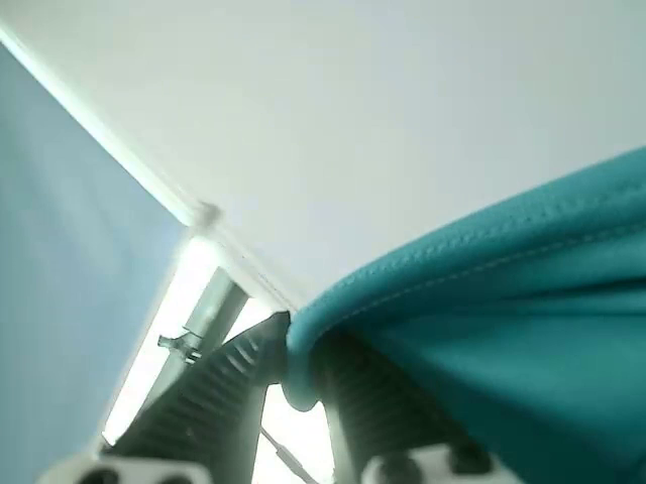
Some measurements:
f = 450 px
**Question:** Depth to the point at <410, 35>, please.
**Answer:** It's 19.4 inches away.

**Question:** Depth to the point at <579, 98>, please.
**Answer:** It's 17.2 inches away.

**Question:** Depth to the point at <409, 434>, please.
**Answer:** It's 3.4 inches away.

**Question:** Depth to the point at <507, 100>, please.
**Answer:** It's 18.0 inches away.

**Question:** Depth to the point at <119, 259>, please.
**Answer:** It's 27.9 inches away.

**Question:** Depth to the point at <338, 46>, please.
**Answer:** It's 20.3 inches away.

